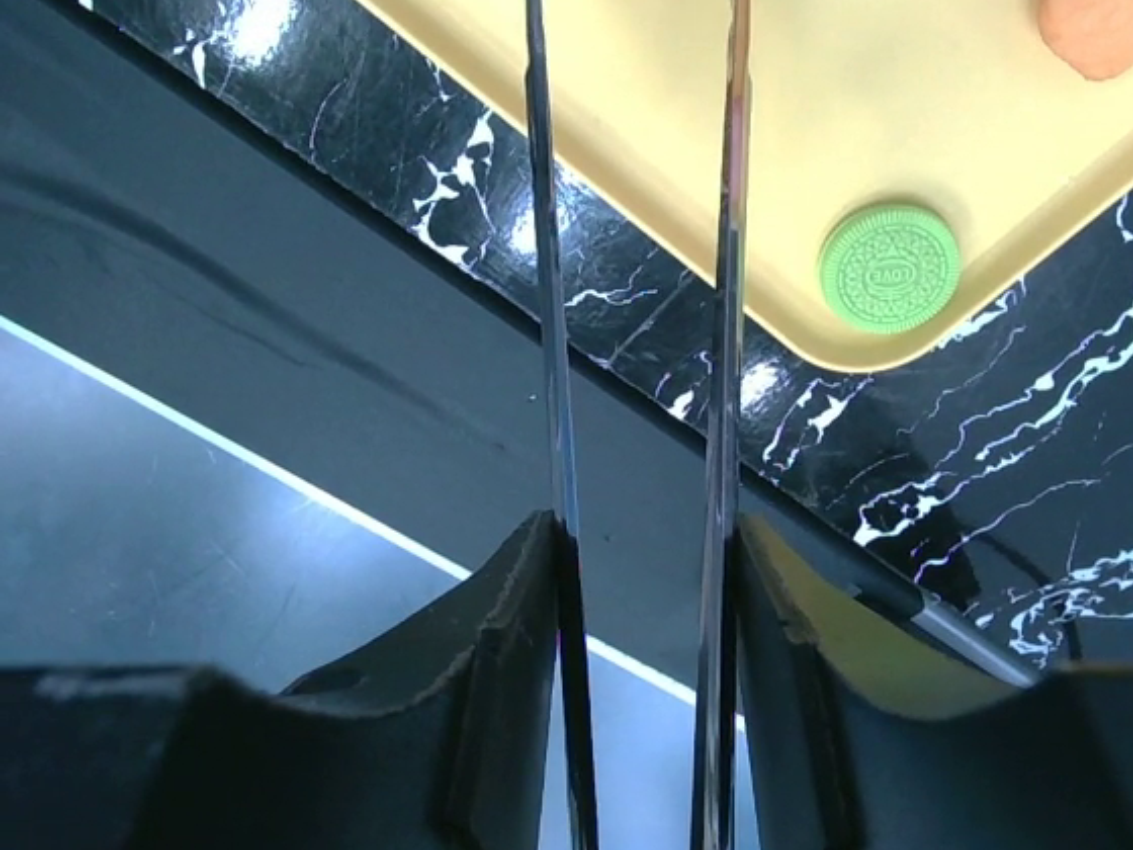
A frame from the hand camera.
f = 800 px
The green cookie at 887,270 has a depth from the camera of 25.8 cm.
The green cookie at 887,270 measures 4.4 cm across.
